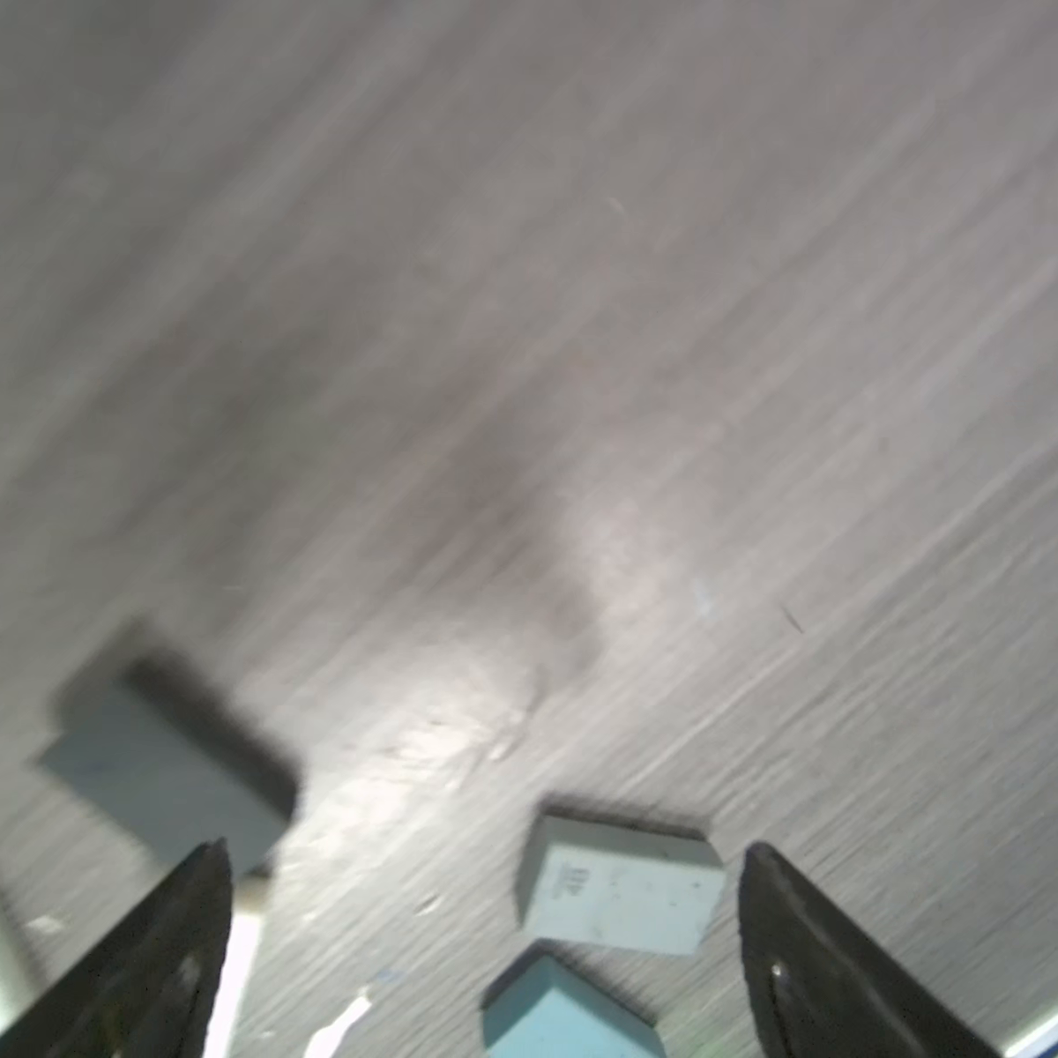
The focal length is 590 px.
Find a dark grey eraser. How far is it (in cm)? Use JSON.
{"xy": [169, 773], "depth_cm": 11.9}
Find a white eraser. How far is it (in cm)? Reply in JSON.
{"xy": [616, 887], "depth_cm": 13.6}
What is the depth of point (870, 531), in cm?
12.9
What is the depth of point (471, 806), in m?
0.136
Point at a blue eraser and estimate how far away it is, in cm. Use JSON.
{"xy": [552, 1011], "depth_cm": 14.7}
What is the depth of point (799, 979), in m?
0.073
